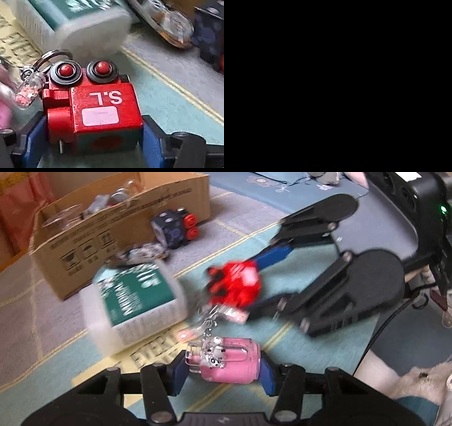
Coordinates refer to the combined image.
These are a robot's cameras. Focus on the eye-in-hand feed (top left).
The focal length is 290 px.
the red toy engine seen at (100, 113) width (metres): 0.044
the white cotton box seen at (69, 9) distance from viewpoint (metres): 0.187
the dark blue toy engine seen at (220, 31)/the red toy engine seen at (100, 113) closer to camera: red toy engine
distance the white cotton box seen at (69, 9) to the dark blue toy engine seen at (220, 31) (metres): 0.111
